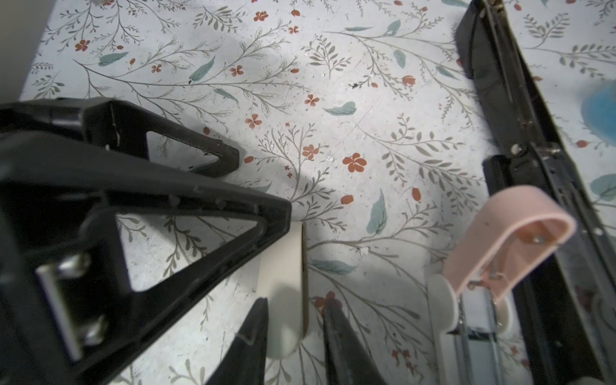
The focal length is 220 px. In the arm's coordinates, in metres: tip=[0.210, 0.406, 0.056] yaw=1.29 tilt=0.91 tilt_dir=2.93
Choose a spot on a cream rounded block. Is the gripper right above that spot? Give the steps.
Cream rounded block: at (281, 269)
Spot straight below the gripper: (295, 309)
Error right in the image ≈ -0.007 m
Error up in the image ≈ 0.017 m
Image right, in the arm's axes = (cos(yaw), sin(yaw)) = (cos(1.29), sin(1.29)) = (0.277, 0.961)
Image up, in the arm's axes = (-sin(yaw), cos(yaw)) = (-0.961, 0.277)
Move = error right × image right + error up × image up = -0.007 × (0.277, 0.961) + 0.017 × (-0.961, 0.277) = (-0.018, -0.002) m
Goal = tip + move = (0.210, 0.406) + (-0.018, -0.002) = (0.192, 0.404) m
Distance to move = √((-0.018)² + (-0.002)²) = 0.018 m
Lined up (within 0.02 m)? 0.018 < 0.02, so yes
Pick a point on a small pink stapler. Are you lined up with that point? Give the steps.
Small pink stapler: at (523, 242)
Spot straight below the gripper: (295, 309)
Error right in the image ≈ 0.099 m
Error up in the image ≈ 0.023 m
Image right, in the arm's axes = (cos(yaw), sin(yaw)) = (cos(1.29), sin(1.29)) = (0.277, 0.961)
Image up, in the arm's axes = (-sin(yaw), cos(yaw)) = (-0.961, 0.277)
Move = error right × image right + error up × image up = 0.099 × (0.277, 0.961) + 0.023 × (-0.961, 0.277) = (0.005, 0.102) m
Goal = tip + move = (0.210, 0.406) + (0.005, 0.102) = (0.215, 0.508) m
Distance to move = √(0.005² + 0.102²) = 0.102 m
Lined up (within 0.02 m)? 0.102 ≥ 0.02, so no
